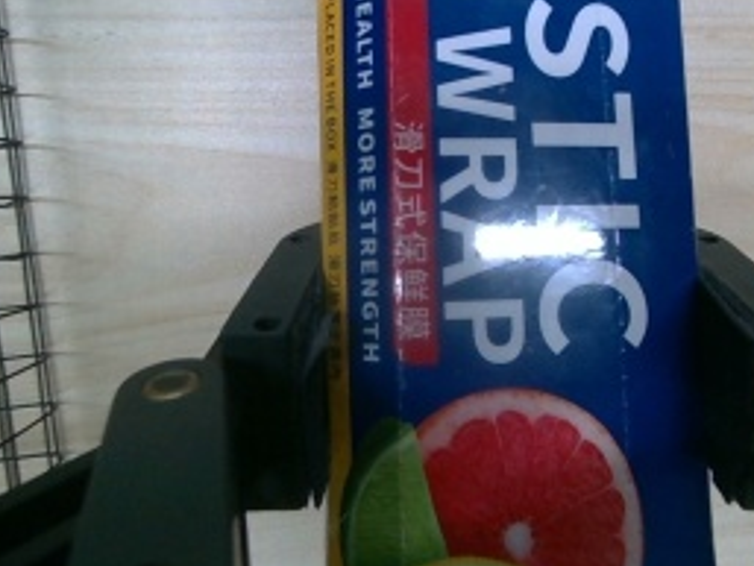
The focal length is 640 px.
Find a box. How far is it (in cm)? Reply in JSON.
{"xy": [517, 470], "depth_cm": 7.8}
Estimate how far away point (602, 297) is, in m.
0.084
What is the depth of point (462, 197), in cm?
8.3
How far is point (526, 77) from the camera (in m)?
0.087
